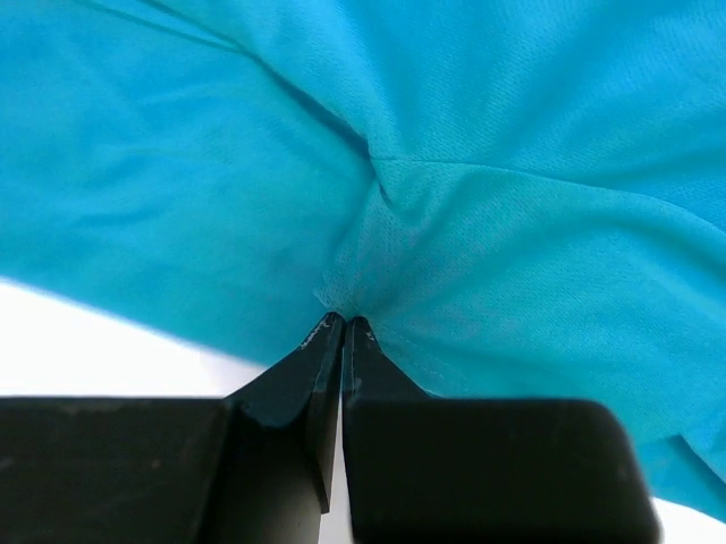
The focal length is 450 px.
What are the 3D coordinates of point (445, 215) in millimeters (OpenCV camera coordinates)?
(28, -22, 152)

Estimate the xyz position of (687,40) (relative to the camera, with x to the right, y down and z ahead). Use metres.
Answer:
(0.100, -0.074, 0.136)

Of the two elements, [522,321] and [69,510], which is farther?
[522,321]

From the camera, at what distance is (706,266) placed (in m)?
0.15

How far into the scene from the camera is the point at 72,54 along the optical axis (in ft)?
0.52

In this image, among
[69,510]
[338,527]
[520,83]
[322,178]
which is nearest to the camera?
[69,510]

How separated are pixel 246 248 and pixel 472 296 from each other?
88mm

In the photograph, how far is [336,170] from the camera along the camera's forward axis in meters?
0.17

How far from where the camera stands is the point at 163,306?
0.18 meters

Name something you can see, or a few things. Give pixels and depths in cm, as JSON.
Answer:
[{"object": "teal shirt", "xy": [477, 193], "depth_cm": 15.0}]

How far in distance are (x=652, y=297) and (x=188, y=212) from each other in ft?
0.58

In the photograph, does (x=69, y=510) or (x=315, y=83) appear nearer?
(x=69, y=510)

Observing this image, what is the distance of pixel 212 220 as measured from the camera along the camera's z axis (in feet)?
0.56

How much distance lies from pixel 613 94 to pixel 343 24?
0.09 meters

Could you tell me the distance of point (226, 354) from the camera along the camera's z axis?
0.19m

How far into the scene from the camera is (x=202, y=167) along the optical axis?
0.17m

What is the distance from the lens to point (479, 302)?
0.527 feet

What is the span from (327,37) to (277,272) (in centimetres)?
8.6
